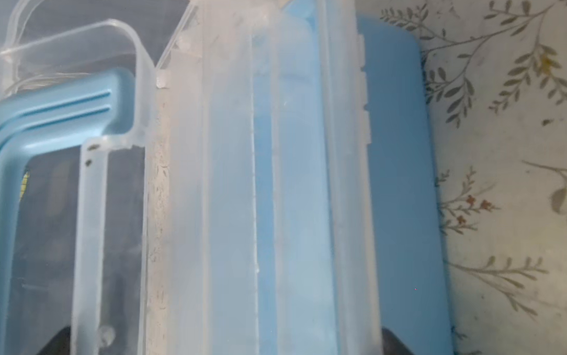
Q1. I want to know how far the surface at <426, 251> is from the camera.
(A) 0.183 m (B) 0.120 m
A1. (A) 0.183 m

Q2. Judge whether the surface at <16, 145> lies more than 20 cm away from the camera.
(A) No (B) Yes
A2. (A) No

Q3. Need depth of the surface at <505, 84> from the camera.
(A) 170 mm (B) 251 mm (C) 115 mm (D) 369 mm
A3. (A) 170 mm

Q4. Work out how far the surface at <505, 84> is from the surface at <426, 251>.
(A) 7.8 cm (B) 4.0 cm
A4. (A) 7.8 cm

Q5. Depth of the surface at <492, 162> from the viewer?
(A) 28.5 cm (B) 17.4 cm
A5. (B) 17.4 cm

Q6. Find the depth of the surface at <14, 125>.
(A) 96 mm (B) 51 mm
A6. (A) 96 mm

